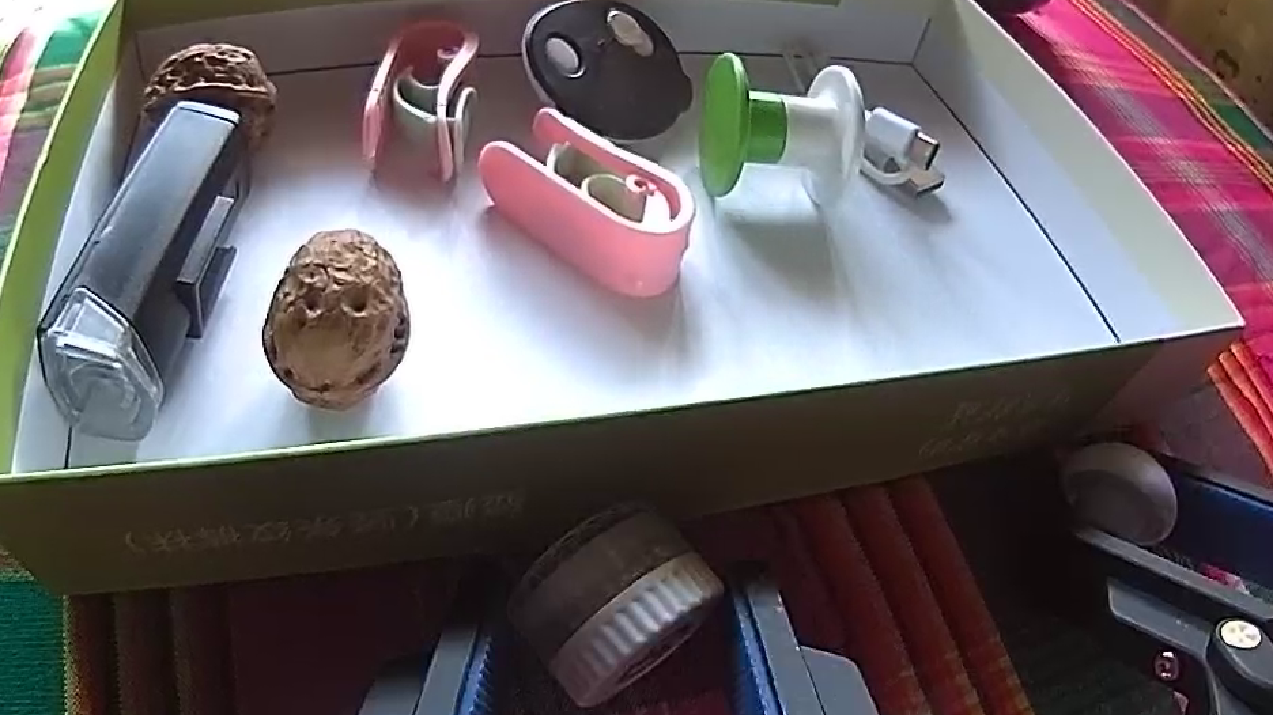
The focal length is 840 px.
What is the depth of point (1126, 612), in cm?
11.3
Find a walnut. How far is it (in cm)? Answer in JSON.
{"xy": [335, 335], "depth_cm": 12.3}
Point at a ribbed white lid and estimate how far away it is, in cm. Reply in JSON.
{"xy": [623, 620], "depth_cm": 10.5}
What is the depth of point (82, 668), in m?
0.11
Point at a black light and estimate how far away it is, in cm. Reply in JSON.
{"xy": [146, 265], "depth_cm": 12.3}
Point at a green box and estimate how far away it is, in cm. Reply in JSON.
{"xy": [287, 525], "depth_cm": 10.8}
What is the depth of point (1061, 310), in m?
0.19
